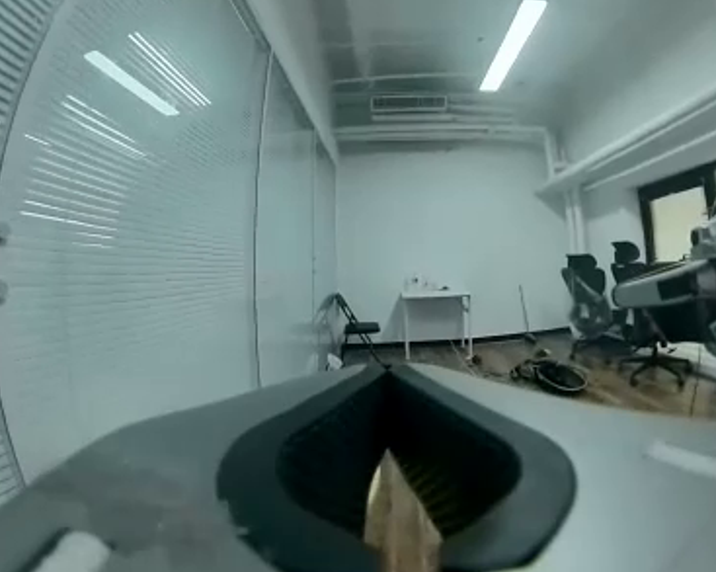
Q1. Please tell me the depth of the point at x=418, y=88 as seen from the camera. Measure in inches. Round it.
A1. 114 in

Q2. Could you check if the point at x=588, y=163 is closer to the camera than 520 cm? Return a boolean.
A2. true

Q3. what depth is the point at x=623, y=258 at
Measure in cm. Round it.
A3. 184 cm

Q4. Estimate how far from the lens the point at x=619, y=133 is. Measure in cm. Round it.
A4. 204 cm

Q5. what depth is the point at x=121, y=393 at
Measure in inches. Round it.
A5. 26 in

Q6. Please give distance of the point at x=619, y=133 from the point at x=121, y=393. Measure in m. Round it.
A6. 3.90 m

